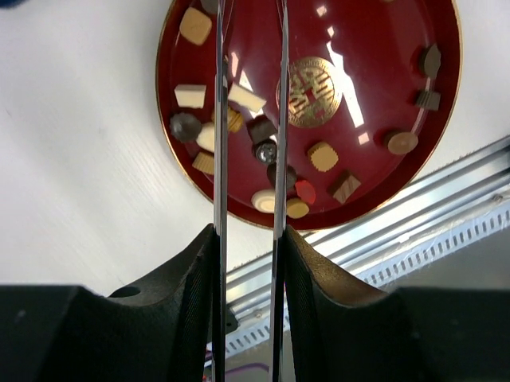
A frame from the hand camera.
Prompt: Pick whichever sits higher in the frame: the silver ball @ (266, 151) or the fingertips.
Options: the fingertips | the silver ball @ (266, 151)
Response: the silver ball @ (266, 151)

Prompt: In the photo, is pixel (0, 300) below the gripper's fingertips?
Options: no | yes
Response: yes

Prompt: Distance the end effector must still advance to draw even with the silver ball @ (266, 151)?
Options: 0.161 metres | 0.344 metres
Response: 0.161 metres

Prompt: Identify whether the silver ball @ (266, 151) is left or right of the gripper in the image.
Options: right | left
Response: right

